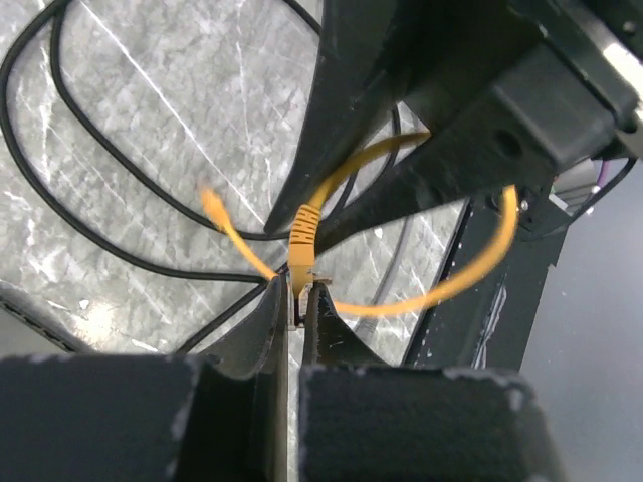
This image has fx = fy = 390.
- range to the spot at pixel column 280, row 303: 12 cm
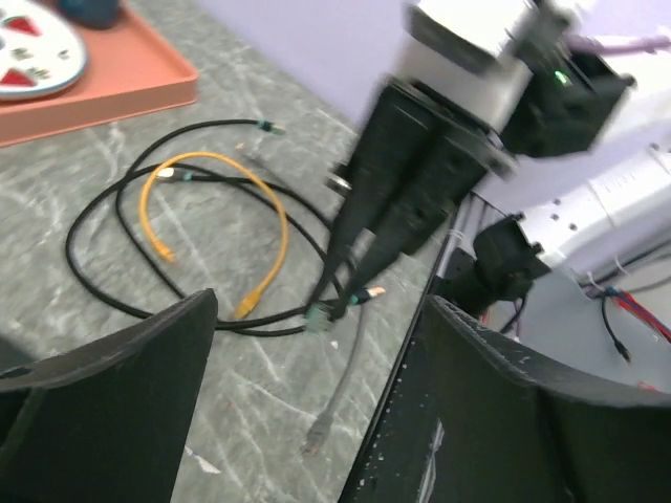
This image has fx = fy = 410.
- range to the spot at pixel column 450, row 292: 58 cm
